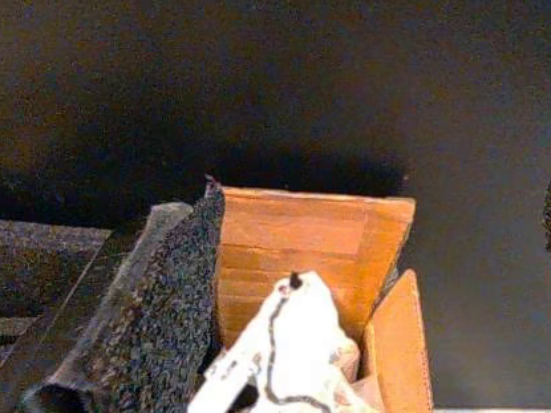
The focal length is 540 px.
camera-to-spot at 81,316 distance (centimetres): 7
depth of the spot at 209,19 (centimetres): 28
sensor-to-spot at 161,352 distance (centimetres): 8
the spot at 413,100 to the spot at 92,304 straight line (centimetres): 28
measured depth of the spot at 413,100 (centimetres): 32
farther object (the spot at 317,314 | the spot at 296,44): spot at 317,314
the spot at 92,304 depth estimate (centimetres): 7
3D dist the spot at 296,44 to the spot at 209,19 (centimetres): 5
